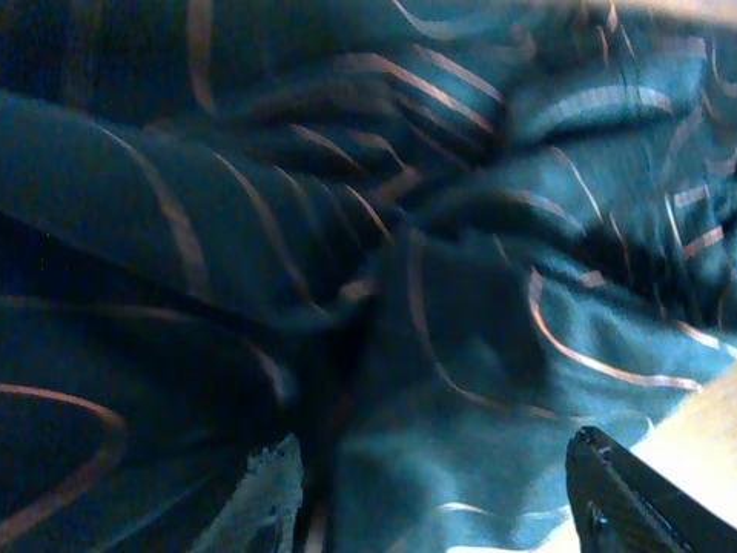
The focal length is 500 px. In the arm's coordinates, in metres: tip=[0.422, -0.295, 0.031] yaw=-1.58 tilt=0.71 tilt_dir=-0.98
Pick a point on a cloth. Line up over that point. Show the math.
Cloth: at (327, 297)
Going straight down, the gripper lands at: (373, 417)
Error right in the image: about -0.008 m
Error up in the image: about 0.027 m
Image right, in the arm's axes = (cos(yaw), sin(yaw)) = (cos(-1.58), sin(-1.58)) = (-0.009, -1.000)
Image up, in the arm's axes = (-sin(yaw), cos(yaw)) = (1.000, -0.009)
Move = error right * image right + error up * image up = -0.008 * (-0.009, -1.000) + 0.027 * (1.000, -0.009) = (0.027, 0.008) m
New position = tip + move = (0.422, -0.295) + (0.027, 0.008) = (0.449, -0.287) m
Distance to move = sqrt(0.027^2 + 0.008^2) = 0.028 m
Already lined up (within 0.02 m)? 0.028 >= 0.02, so no
